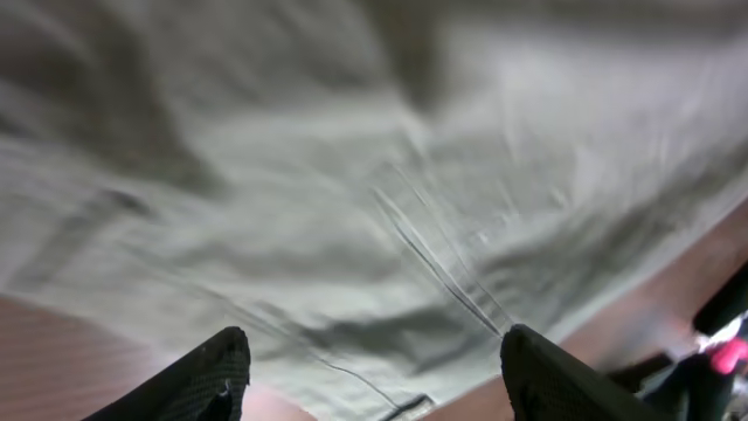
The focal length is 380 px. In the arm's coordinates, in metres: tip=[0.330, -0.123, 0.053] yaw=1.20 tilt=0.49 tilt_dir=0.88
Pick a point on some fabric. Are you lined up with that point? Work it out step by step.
Fabric: at (350, 176)
Going straight down, the gripper lands at: (296, 211)
Error right in the picture: about 0.022 m
Error up in the picture: about 0.010 m
Picture right, in the arm's axes = (cos(yaw), sin(yaw)) = (cos(1.20), sin(1.20)) = (0.362, 0.932)
Picture up, in the arm's axes = (-sin(yaw), cos(yaw)) = (-0.932, 0.362)
Move = error right * picture right + error up * picture up = 0.022 * (0.362, 0.932) + 0.010 * (-0.932, 0.362) = (-0.001, 0.024) m
Target = tip + move = (0.330, -0.123) + (-0.001, 0.024) = (0.329, -0.099) m
Length of the move = sqrt((-0.001)^2 + 0.024^2) = 0.024 m
Lined up (within 0.02 m)? 0.024 >= 0.02, so no
